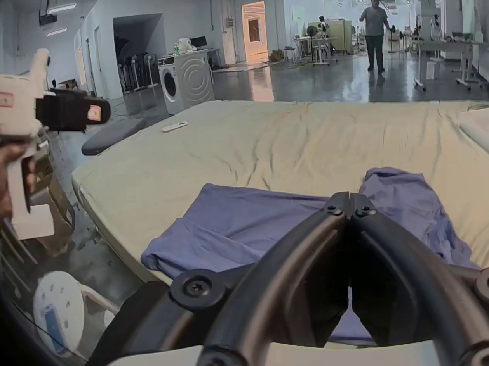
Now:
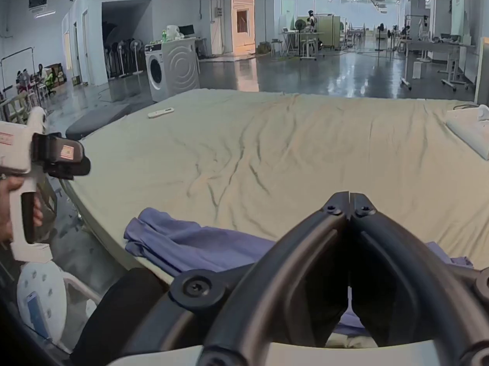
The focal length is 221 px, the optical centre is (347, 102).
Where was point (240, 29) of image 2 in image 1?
[252, 38]
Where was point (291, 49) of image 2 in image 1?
[303, 56]
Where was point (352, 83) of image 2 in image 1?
[366, 87]
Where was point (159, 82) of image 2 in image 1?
[173, 94]
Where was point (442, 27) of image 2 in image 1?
[454, 26]
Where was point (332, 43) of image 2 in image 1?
[345, 48]
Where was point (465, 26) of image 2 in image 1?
[476, 23]
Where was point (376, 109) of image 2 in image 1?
[389, 114]
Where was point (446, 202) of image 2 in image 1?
[459, 209]
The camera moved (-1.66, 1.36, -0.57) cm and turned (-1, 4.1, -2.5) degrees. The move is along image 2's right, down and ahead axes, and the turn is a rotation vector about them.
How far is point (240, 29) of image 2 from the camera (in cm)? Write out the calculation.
In image 1: (252, 38)
Lens distortion: too large to triangulate
Estimated depth: about 710.9 cm
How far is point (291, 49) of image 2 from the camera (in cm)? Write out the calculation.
In image 1: (303, 56)
Lens distortion: small
With the camera's turn undone = (303, 56) rotated by (1, -4.1, 2.5) degrees = (288, 49)
Shift in x = 288 - 291 = -3 px, too small to triangulate
Estimated depth: about 677.4 cm
